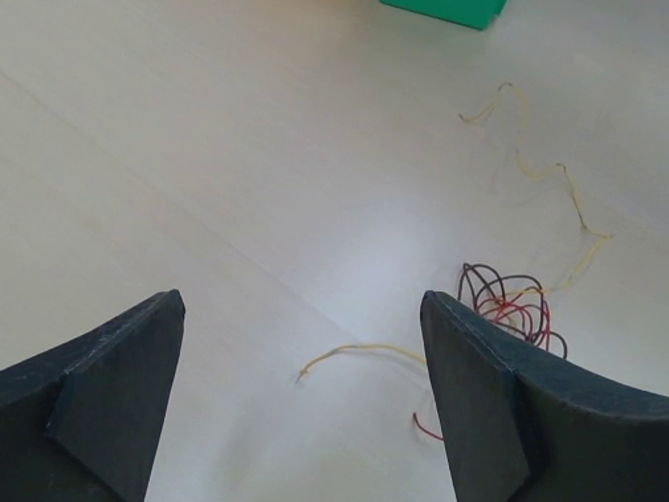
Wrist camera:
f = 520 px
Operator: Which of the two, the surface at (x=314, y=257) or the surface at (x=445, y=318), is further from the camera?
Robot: the surface at (x=314, y=257)
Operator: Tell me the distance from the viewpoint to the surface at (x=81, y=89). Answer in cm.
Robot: 39.3 centimeters
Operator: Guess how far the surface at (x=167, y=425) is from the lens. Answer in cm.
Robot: 29.7 centimeters
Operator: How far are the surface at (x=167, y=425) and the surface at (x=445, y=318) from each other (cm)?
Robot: 22.7 centimeters
